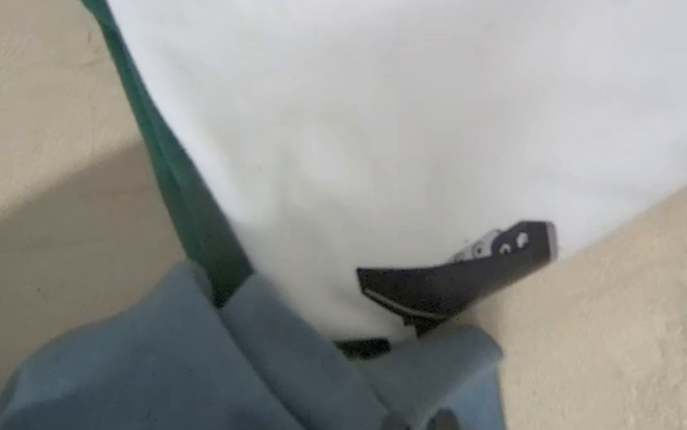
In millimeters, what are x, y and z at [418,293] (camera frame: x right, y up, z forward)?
(19, -17, 139)

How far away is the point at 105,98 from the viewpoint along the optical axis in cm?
20.5

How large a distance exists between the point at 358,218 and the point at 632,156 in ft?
0.218

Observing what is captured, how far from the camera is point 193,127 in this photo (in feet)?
0.473

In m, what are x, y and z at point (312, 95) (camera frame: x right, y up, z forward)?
(-0.007, 0.029, 0.141)

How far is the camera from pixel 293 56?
142 mm

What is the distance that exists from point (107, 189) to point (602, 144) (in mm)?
160

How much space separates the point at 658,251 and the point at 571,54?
75mm

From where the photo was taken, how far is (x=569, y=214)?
0.430 feet

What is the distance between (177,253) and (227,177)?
0.062 metres

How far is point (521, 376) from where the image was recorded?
0.570 feet

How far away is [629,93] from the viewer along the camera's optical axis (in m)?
0.122

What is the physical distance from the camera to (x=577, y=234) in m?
0.134

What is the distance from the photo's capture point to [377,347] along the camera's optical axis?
0.153 meters

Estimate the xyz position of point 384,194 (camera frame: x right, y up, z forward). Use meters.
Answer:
(0.011, 0.005, 0.137)

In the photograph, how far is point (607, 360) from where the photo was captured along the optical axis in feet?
0.553

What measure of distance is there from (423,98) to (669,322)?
0.335 feet

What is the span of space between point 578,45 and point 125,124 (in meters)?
0.151
